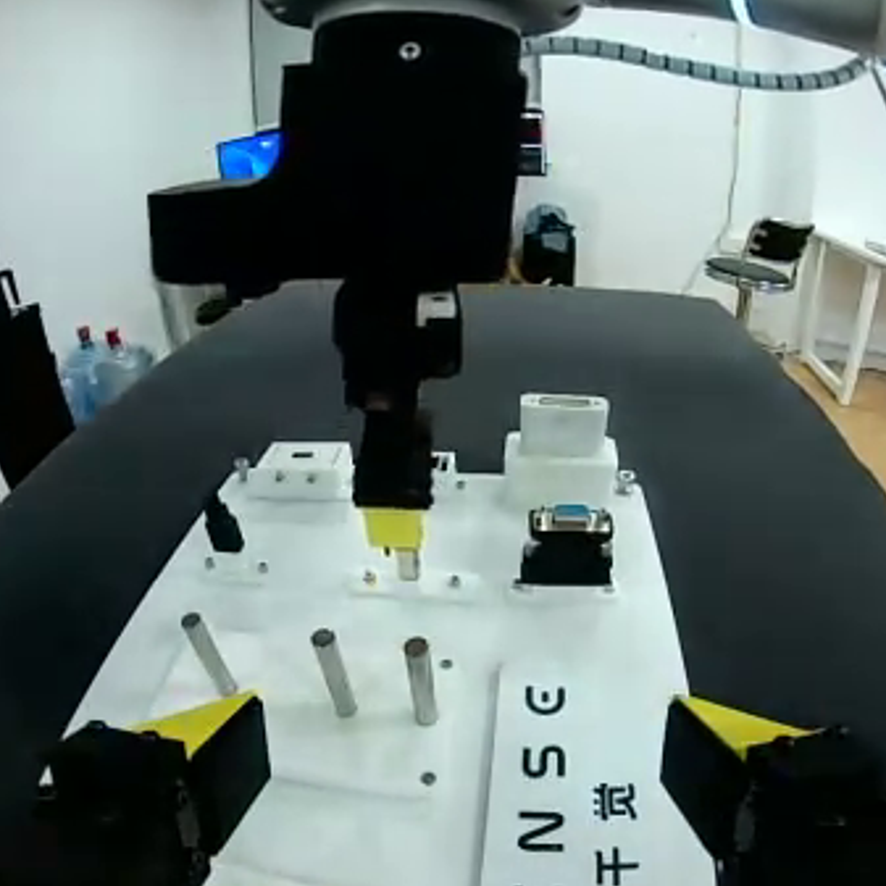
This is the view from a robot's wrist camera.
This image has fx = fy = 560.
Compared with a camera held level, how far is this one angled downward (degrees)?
29
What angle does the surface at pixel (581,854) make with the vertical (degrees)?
89
